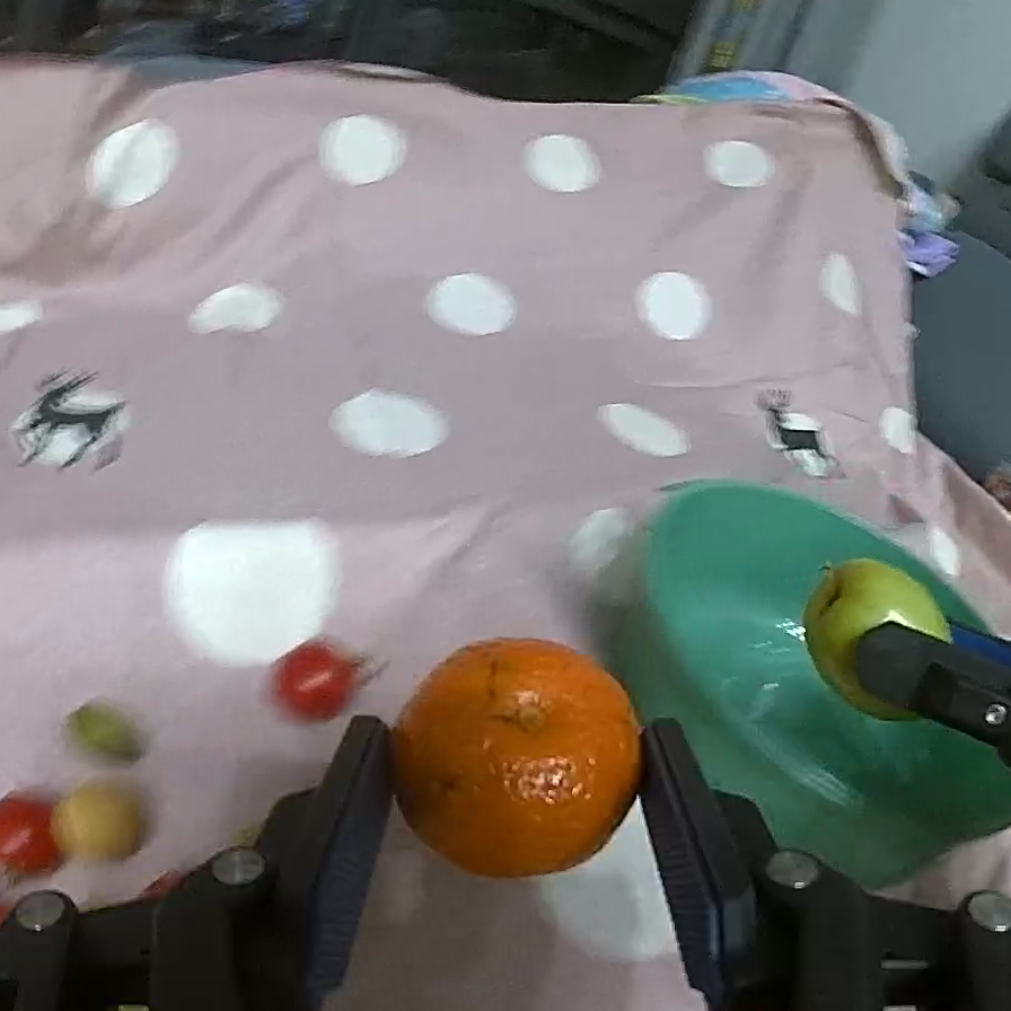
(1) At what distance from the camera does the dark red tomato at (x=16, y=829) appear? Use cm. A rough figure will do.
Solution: 16
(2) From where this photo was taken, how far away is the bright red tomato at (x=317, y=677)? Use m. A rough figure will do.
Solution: 0.24
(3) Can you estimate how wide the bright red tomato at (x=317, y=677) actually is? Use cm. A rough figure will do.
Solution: 3
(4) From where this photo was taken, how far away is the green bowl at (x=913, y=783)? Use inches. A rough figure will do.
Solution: 11
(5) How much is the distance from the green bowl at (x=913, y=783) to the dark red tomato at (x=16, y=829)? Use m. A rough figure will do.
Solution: 0.37
